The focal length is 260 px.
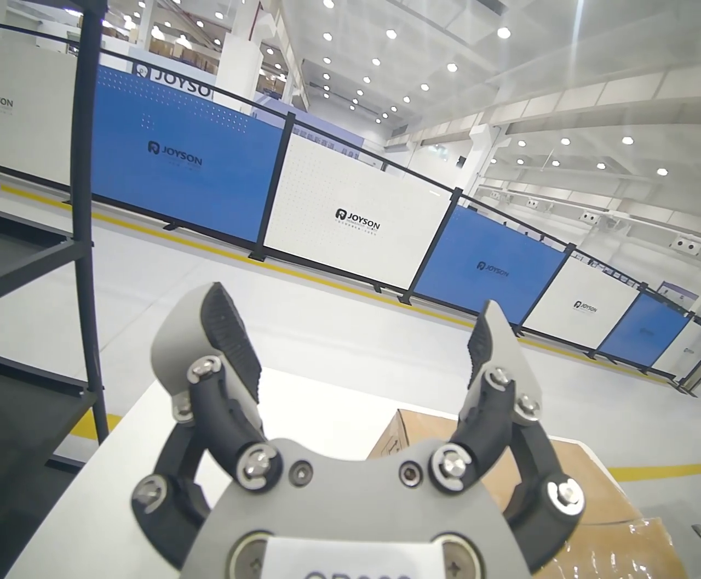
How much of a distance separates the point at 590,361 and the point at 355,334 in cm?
342.0

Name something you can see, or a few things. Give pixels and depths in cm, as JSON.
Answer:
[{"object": "box", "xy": [603, 476], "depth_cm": 31.6}]

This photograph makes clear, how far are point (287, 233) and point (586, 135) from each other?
7893 millimetres

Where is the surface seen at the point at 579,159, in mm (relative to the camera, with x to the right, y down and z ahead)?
(5917, -3483, 6605)

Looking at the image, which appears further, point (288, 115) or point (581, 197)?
point (581, 197)

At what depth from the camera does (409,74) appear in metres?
6.986

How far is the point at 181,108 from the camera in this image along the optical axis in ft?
5.723

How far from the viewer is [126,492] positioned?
0.267 meters

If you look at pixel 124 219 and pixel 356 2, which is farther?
pixel 356 2

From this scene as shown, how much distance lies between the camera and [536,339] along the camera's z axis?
3242 millimetres

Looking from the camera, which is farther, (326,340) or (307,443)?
(326,340)

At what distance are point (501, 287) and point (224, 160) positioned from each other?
2.903 m

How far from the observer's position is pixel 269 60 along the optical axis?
6607 millimetres

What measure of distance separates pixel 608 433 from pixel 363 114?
8.805 metres

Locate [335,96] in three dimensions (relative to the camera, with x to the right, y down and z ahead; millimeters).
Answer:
(-650, -5623, 7450)

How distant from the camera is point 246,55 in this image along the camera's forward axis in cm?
512.4

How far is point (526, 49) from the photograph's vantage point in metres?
5.084

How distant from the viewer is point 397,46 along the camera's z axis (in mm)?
6312
